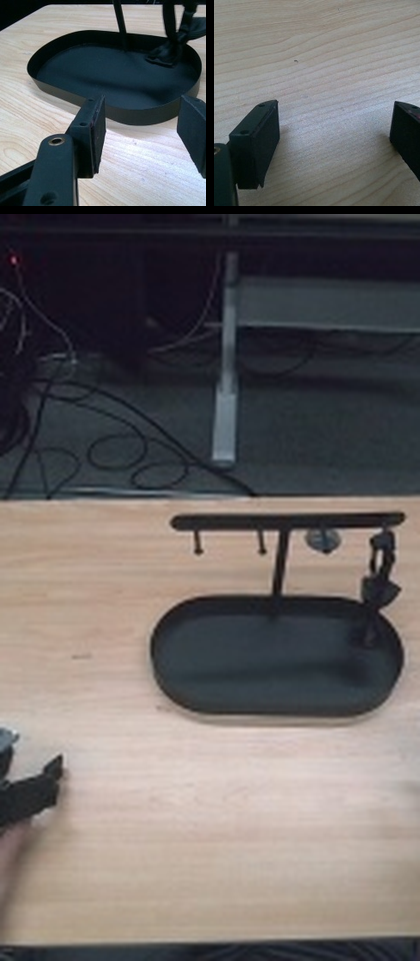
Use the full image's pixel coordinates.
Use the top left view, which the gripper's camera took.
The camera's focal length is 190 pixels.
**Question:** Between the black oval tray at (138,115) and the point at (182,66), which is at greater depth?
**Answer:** The more distant is the point at (182,66).

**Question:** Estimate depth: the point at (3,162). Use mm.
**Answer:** Around 240 mm.

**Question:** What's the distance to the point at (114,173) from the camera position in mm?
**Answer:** I'd estimate 189 mm.

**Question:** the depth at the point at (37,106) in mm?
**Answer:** Estimated at 301 mm.

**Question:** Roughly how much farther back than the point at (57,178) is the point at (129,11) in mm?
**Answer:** Roughly 420 mm.

